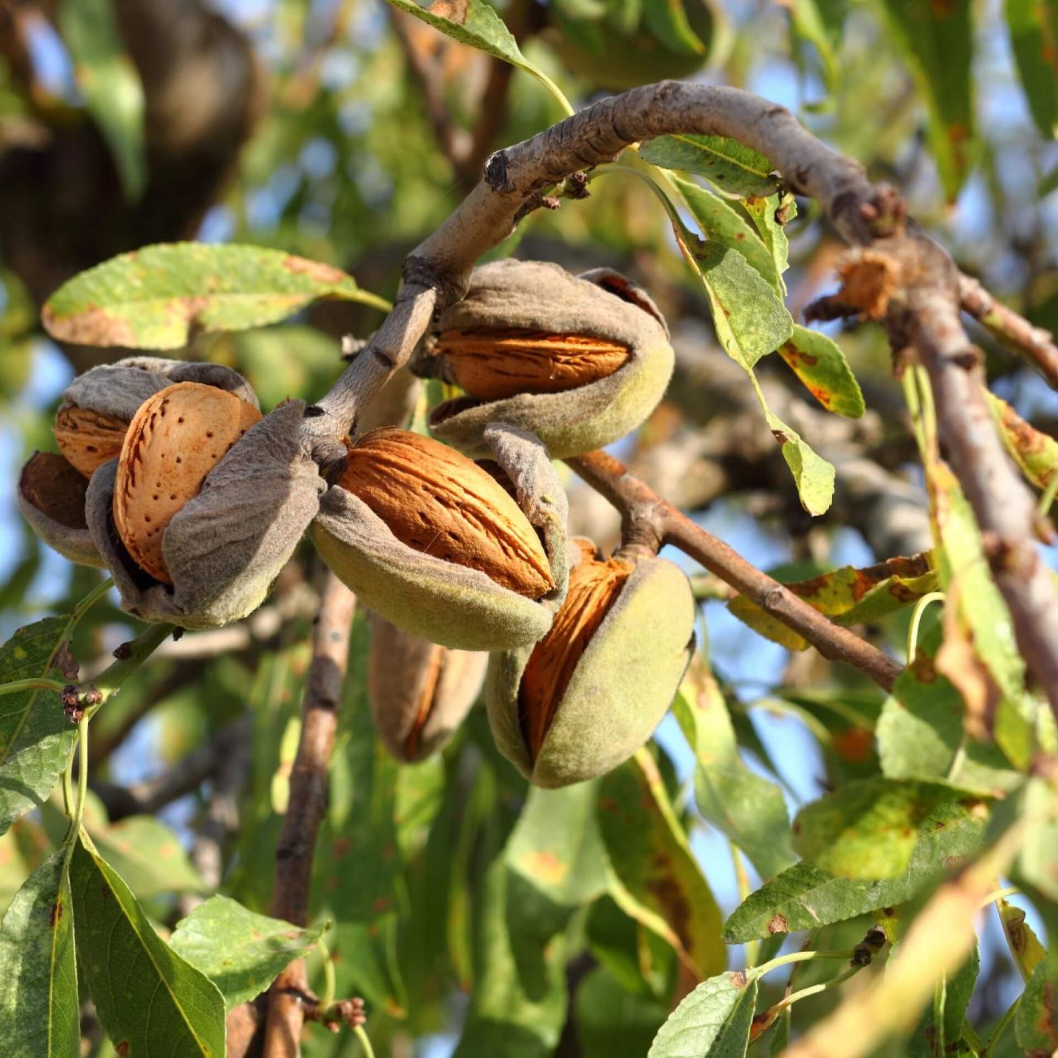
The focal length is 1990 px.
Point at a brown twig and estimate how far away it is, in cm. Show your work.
Pixel: (728, 566)
Opposite edges: (569, 462), (893, 680)
Size in pixels = √((893 − 569)² + (680 − 462)²) = 391 px
True size ≈ 6.1 cm
Distance = focal length × true size / size in pixels = 1990 × 6.1 / 391 = 31.0 cm
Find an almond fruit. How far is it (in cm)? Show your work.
Pixel: (446, 507)
Opposite edges: (350, 446), (554, 581)
Size in pixels = √((554 − 350)² + (581 − 446)²) = 245 px
True size ≈ 3.3 cm
Distance = focal length × true size / size in pixels = 1990 × 3.3 / 245 = 26.8 cm
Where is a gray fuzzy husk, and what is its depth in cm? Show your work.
Pixel: (446, 582)
Opposite edges: (342, 578), (564, 542)
Size in pixels = √((564 − 342)² + (578 − 542)²) = 225 px
True size ≈ 3.0 cm
Distance = focal length × true size / size in pixels = 1990 × 3.0 / 225 = 26.5 cm
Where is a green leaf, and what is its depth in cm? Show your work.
Pixel: (189, 293)
Opposite edges: (40, 316), (386, 303)
Size in pixels = √((386 − 40)² + (316 − 303)²) = 346 px
True size ≈ 6.2 cm
Distance = focal length × true size / size in pixels = 1990 × 6.2 / 346 = 35.7 cm
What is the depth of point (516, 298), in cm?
29.5
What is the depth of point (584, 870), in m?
0.40
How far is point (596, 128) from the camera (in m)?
0.26
